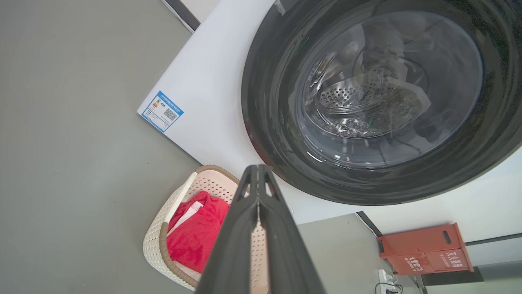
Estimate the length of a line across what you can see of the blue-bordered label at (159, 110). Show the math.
Real size ≈ 7.5 cm
Endpoints: (150, 102), (172, 122)
Size in pixels = √((172 - 150)² + (122 - 102)²) = 30 px
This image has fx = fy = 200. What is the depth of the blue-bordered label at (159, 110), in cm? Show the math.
Distance from the camera = focal length · real size / size in pixels = 200 · 7.5 / 30 = 50.0 cm
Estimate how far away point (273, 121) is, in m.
0.429
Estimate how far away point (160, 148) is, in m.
0.577
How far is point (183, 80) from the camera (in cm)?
45.0
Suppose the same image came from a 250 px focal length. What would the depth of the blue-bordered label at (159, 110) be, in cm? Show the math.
Distance from the camera = focal length · real size / size in pixels = 250 · 7.5 / 30 = 62.5 cm
